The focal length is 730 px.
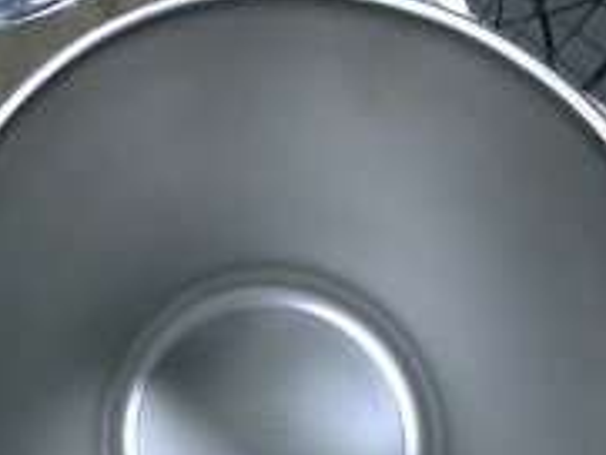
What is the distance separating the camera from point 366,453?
106 millimetres

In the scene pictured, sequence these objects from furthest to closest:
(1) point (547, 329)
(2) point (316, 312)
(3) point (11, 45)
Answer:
(3) point (11, 45), (2) point (316, 312), (1) point (547, 329)

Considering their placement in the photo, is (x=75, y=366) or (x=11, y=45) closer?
(x=75, y=366)

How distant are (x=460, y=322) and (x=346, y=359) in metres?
0.018

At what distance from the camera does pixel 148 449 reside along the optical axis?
104 millimetres

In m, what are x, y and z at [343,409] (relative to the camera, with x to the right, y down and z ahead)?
(0.005, 0.026, 0.108)

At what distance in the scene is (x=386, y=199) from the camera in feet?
0.332

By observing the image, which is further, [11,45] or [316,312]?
[11,45]

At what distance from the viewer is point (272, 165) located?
10.0cm

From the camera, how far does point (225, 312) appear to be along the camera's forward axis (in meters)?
0.113

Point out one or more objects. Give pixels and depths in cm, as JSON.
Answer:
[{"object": "open steel cup", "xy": [299, 322], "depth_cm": 11.3}]

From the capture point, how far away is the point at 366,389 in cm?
10.9

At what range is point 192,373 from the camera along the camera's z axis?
10.9cm

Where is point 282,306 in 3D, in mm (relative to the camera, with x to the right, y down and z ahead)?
(-3, 12, 114)

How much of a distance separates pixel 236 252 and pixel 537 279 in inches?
1.64

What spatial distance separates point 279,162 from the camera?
3.92 inches
